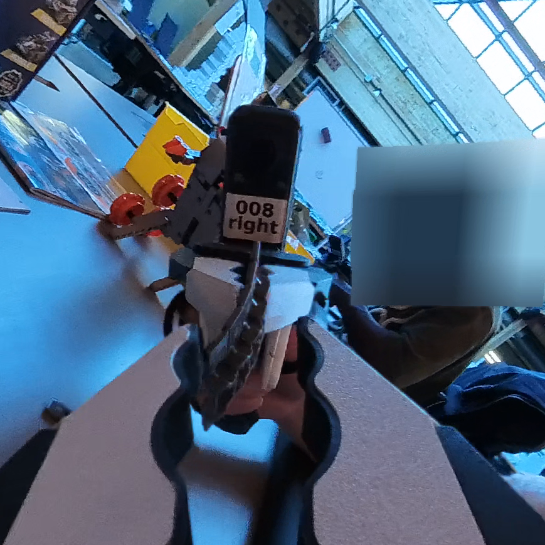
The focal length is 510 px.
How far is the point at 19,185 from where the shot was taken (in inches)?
15.91

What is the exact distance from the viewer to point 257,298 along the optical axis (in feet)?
0.581

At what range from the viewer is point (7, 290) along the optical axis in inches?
11.02

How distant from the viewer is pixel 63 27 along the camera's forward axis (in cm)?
50.6

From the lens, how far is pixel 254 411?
0.305 m

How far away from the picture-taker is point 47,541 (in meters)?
0.065
